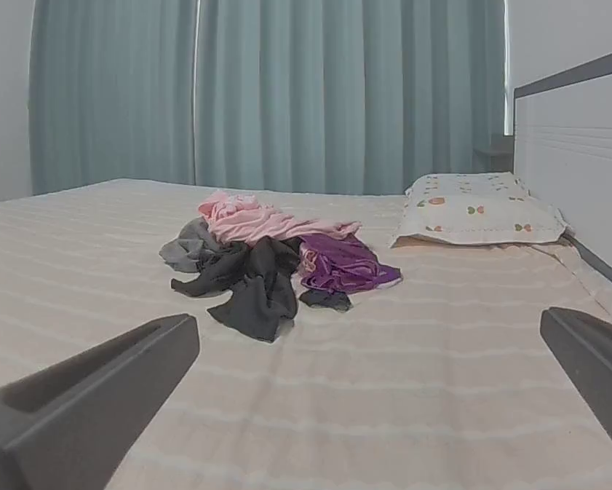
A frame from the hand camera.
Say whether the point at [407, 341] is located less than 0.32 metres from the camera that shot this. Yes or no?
no

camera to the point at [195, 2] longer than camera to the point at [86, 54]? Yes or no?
no

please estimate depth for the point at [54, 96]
about 2.41 metres

